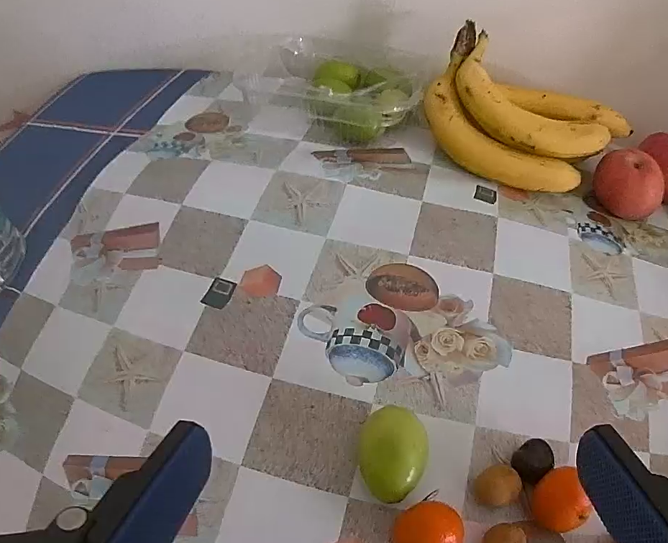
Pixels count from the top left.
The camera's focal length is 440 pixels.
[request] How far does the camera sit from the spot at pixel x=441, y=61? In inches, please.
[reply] Around 17.8 in.
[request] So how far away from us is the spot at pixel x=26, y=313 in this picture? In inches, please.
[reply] Around 12.2 in.
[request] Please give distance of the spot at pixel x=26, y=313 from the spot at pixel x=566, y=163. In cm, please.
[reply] Close to 50.2 cm.
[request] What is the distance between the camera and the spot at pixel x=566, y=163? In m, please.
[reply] The depth is 0.369 m.
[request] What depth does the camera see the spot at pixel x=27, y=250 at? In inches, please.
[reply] Maybe 13.8 in.
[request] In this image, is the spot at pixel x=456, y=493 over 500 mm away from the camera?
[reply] Nope
